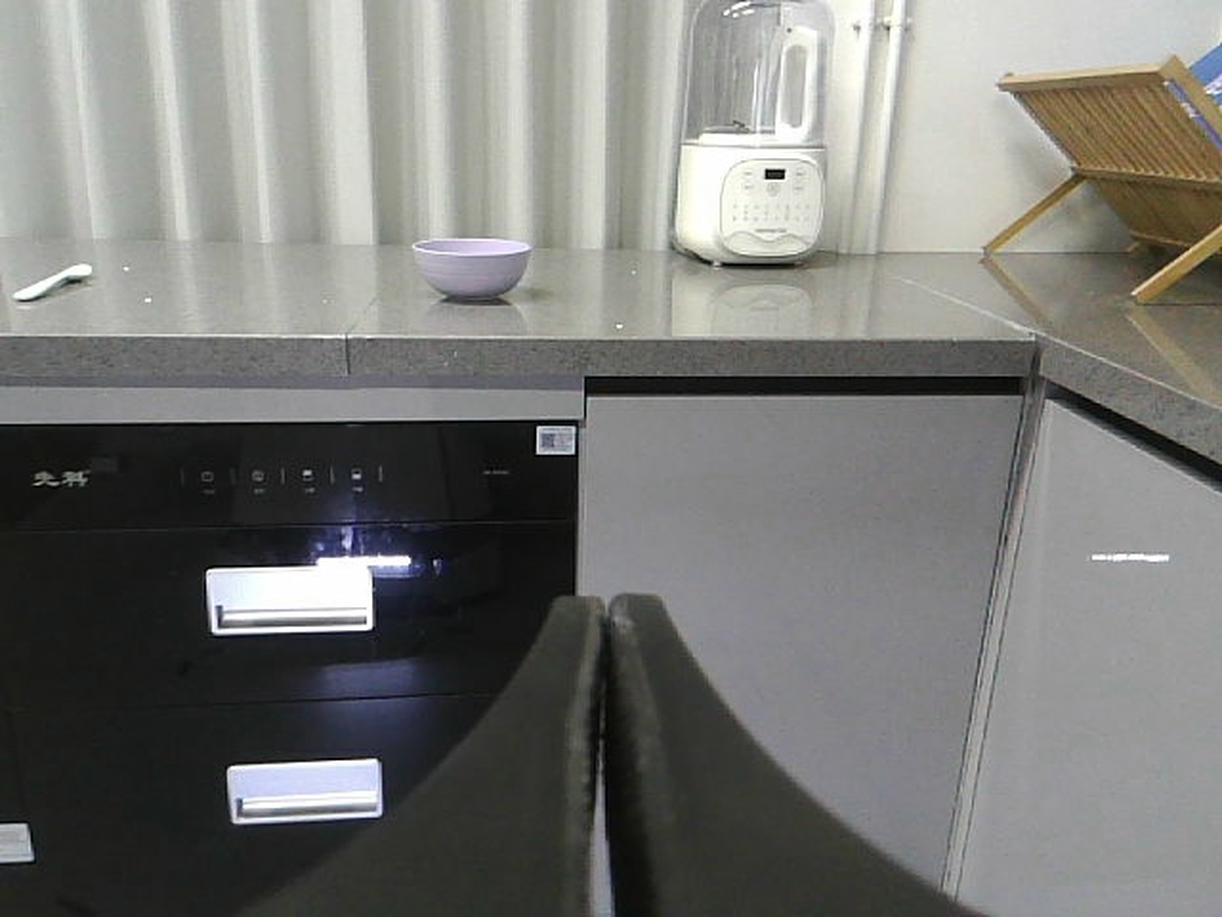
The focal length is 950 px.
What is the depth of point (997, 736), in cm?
107.4
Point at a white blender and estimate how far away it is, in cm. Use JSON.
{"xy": [753, 153], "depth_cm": 131.0}
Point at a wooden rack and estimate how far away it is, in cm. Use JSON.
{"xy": [1121, 125], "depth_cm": 126.4}
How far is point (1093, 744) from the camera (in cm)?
89.3
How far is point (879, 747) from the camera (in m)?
1.13
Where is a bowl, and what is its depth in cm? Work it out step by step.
Position in the image: (468, 268)
Edge pixels: (419, 269), (524, 269)
Apparent size = 524 - 419 = 105 px
Real size ≈ 11.1 cm
Depth = focal length × real size / apparent size = 950 × 11.1 / 105 = 100.4 cm
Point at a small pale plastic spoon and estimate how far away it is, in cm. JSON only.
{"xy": [79, 272], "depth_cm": 112.6}
